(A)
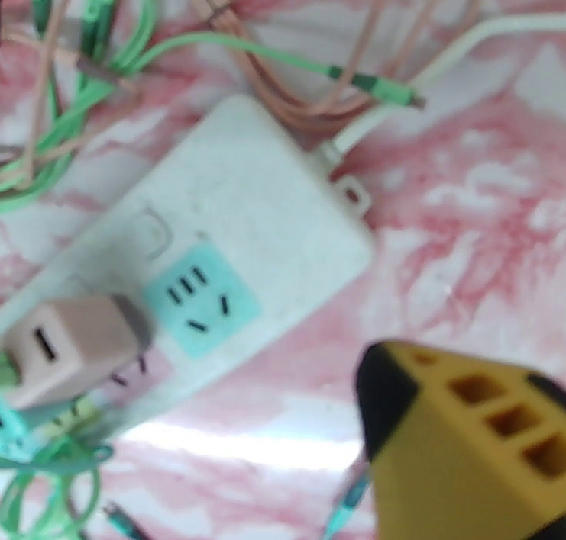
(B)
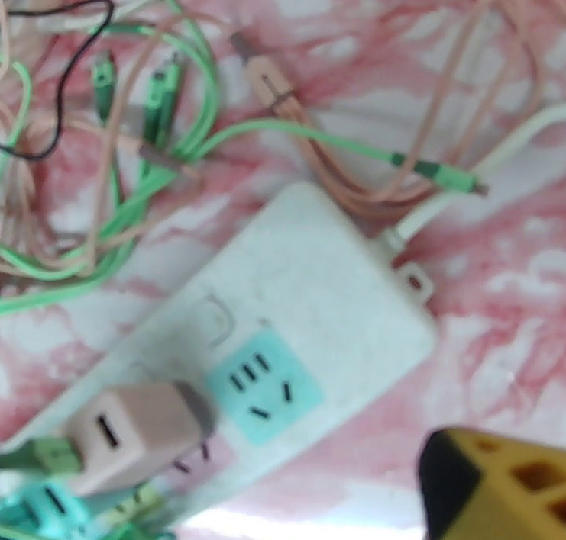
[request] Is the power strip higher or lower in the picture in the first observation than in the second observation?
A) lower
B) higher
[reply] B) higher
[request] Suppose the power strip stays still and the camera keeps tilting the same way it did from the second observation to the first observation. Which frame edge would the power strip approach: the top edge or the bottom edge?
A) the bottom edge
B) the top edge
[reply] B) the top edge
